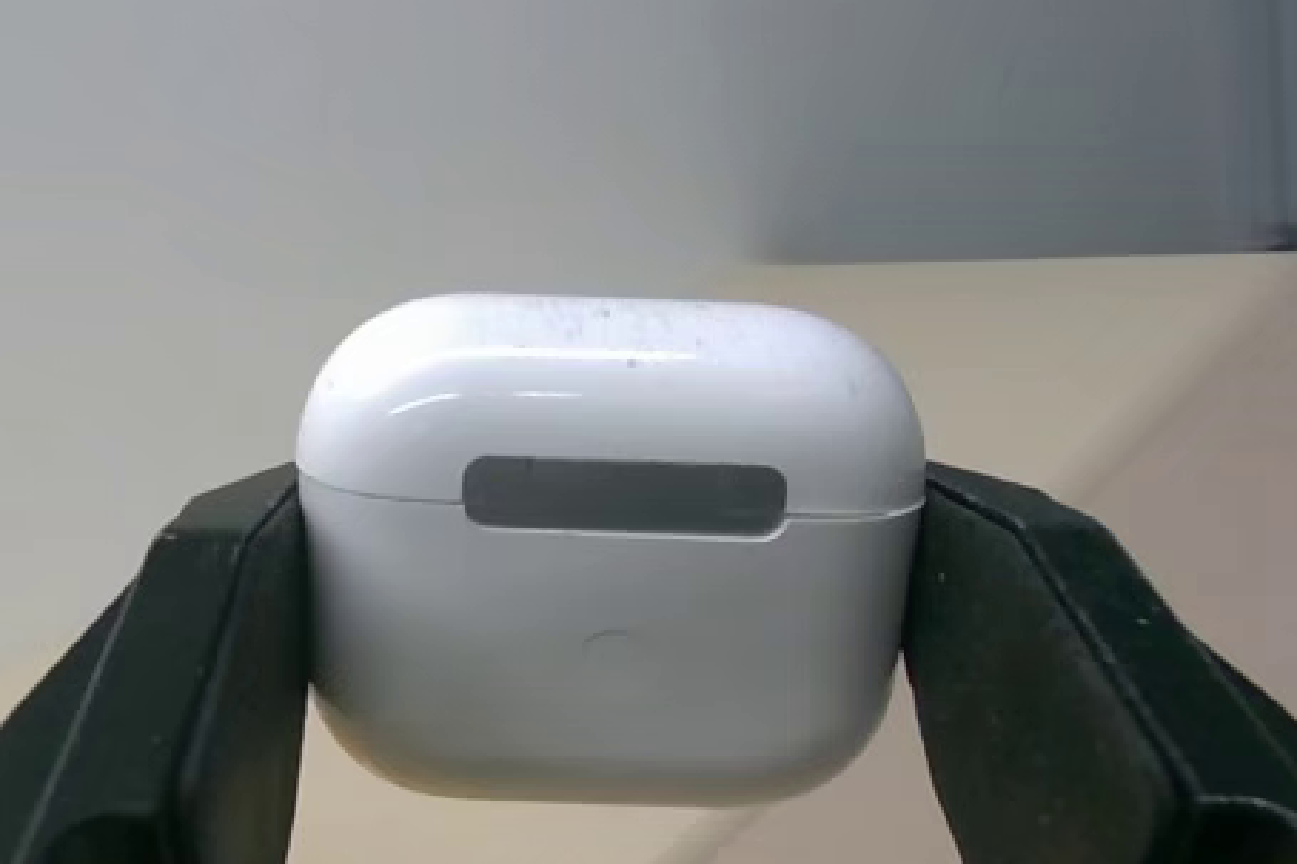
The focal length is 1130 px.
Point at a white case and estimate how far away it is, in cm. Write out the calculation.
Pixel: (611, 548)
Endpoints: (308, 540), (909, 561)
Apparent span = sqrt((909 - 308)^2 + (561 - 540)^2) = 601 px
Real span: about 4.7 cm
Distance = focal length * real span / apparent span = 1130 * 4.7 / 601 = 8.8 cm
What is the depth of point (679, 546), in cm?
8.4
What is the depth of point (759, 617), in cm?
8.5
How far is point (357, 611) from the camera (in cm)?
8.7
